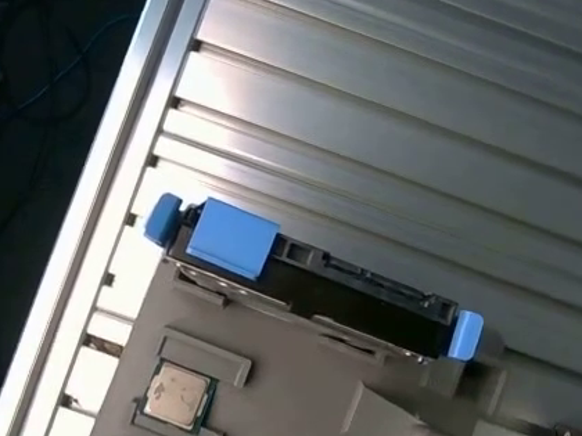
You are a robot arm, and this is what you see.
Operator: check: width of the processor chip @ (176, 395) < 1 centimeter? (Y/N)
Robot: N
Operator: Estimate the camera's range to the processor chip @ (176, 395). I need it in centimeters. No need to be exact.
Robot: Close to 32 centimeters.
